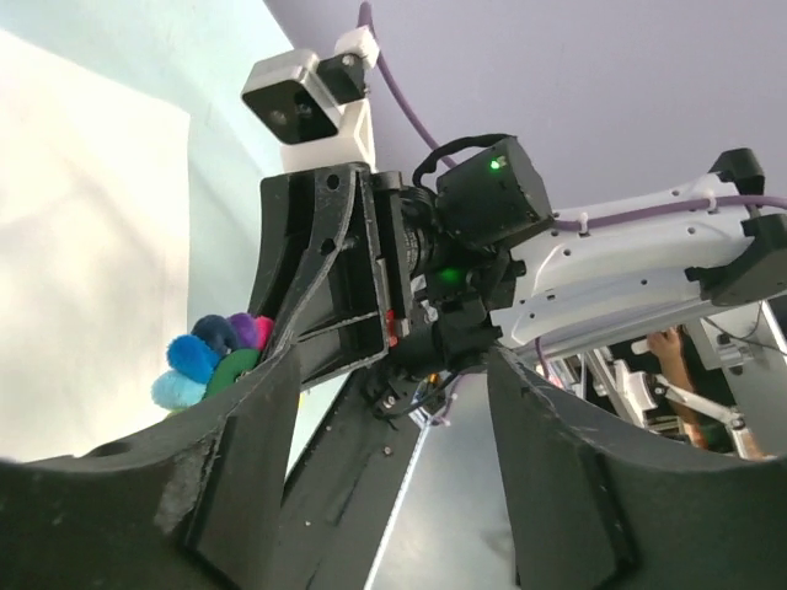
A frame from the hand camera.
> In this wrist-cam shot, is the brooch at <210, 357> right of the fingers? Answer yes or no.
No.
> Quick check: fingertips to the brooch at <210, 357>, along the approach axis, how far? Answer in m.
About 0.020 metres.
